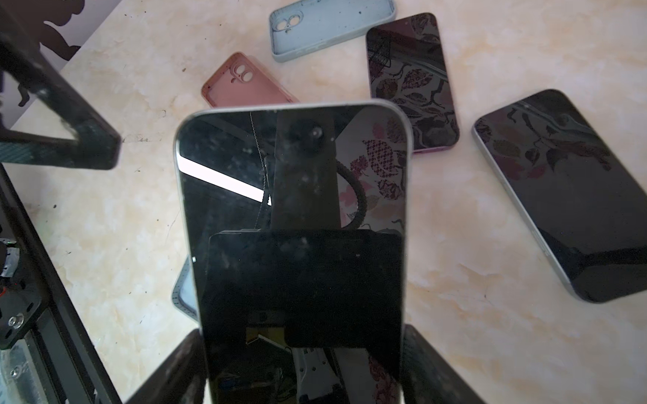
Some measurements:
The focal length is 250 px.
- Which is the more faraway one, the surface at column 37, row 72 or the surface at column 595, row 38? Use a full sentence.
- In terms of distance to the camera, between the surface at column 37, row 72 and the surface at column 595, row 38 the larger belongs to the surface at column 595, row 38.
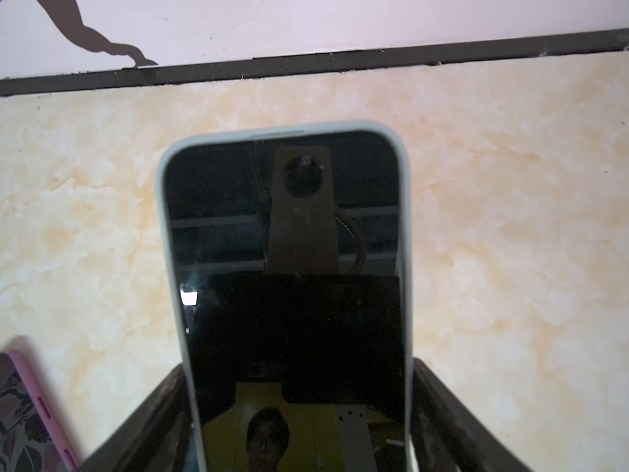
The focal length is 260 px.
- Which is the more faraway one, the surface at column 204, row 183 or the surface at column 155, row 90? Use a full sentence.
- In terms of distance to the camera, between the surface at column 204, row 183 and the surface at column 155, row 90 the larger belongs to the surface at column 155, row 90.
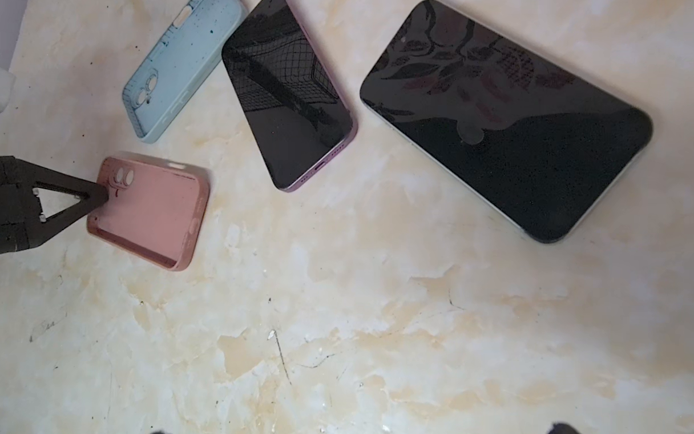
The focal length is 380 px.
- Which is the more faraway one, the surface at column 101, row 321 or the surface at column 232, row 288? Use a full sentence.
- In terms of distance to the camera, between the surface at column 101, row 321 and the surface at column 232, row 288 the larger belongs to the surface at column 101, row 321.
